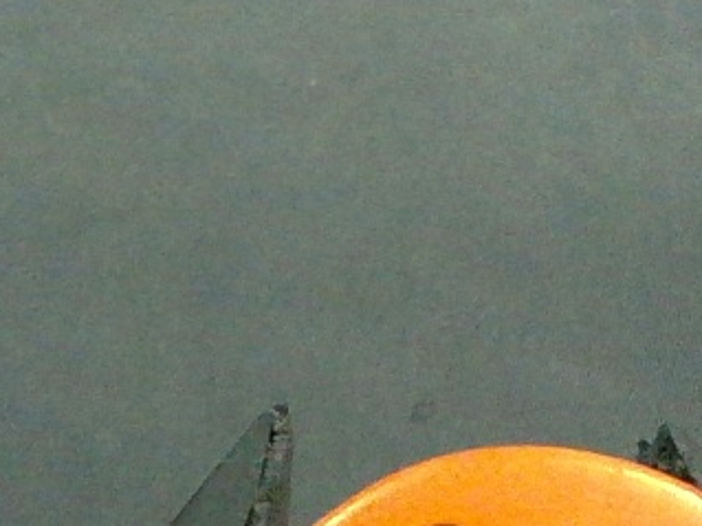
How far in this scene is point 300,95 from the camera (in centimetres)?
47.5

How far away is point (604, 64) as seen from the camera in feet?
1.601

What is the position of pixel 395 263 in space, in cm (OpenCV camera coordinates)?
(2.0, 0.0, 39.3)

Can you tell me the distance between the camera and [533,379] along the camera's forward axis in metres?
0.351

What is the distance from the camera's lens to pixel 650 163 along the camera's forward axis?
0.432m

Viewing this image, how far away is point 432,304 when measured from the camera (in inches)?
14.83

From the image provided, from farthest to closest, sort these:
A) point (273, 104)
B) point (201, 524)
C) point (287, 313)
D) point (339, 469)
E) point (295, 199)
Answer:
point (273, 104) → point (295, 199) → point (287, 313) → point (339, 469) → point (201, 524)

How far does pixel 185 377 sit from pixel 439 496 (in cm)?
29.7

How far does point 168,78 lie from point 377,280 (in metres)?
0.191

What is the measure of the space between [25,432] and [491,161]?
0.248 metres

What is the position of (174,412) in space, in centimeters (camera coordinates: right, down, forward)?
(-6.9, 5.9, 34.6)

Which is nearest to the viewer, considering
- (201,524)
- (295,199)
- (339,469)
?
(201,524)

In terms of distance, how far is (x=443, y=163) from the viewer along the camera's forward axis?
17.14 inches

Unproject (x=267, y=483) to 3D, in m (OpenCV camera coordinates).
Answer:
(-0.008, 0.021, 0.086)

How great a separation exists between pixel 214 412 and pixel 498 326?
0.400ft

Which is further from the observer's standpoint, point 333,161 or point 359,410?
point 333,161

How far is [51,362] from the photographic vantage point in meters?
0.363

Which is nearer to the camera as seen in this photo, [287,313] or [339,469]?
[339,469]

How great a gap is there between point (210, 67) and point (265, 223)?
13.1cm

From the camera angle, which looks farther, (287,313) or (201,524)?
(287,313)

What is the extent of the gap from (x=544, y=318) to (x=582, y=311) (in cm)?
1.7

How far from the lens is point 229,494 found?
0.083 meters

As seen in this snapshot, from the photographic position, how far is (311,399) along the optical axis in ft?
1.143
